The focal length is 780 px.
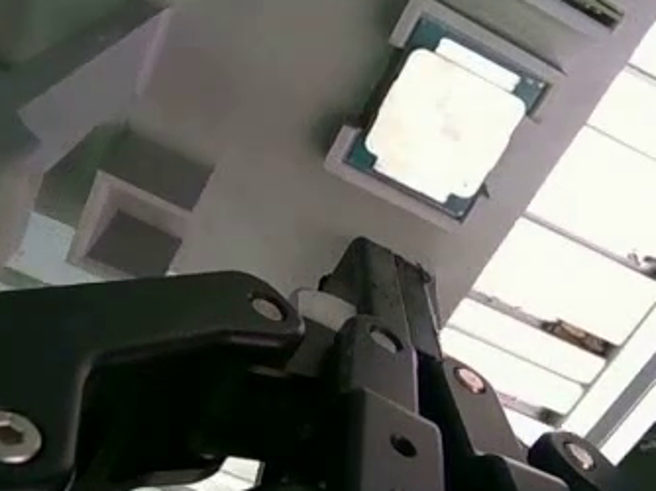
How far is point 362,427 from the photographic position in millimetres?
91

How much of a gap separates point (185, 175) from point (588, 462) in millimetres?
192

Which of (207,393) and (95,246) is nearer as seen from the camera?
(207,393)

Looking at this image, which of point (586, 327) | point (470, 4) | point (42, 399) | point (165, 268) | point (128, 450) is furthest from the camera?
point (586, 327)

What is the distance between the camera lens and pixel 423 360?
0.436 ft

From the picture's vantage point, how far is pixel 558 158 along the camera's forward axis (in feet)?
0.922

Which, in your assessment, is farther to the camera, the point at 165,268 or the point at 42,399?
the point at 165,268

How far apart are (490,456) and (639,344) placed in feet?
0.799

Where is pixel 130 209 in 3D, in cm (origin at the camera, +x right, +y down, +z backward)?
(-7.4, -1.3, -29.5)

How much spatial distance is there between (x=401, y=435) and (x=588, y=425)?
0.271 metres

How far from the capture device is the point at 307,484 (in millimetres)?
98

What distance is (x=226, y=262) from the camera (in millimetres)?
306

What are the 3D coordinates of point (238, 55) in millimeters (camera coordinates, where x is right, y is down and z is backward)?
(-30, -64, -272)

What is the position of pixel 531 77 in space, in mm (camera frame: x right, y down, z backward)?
(66, -54, -258)

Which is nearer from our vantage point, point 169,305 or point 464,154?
point 169,305

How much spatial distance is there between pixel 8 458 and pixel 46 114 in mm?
125

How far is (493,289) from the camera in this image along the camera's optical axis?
1.021 feet

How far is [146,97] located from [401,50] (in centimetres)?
9.0

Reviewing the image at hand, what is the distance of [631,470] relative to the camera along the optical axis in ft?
4.467

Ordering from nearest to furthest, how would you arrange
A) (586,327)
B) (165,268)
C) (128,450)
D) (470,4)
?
(128,450), (470,4), (165,268), (586,327)

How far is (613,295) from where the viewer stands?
310mm

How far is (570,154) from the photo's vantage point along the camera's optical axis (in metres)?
0.285

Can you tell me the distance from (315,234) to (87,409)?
0.213 m
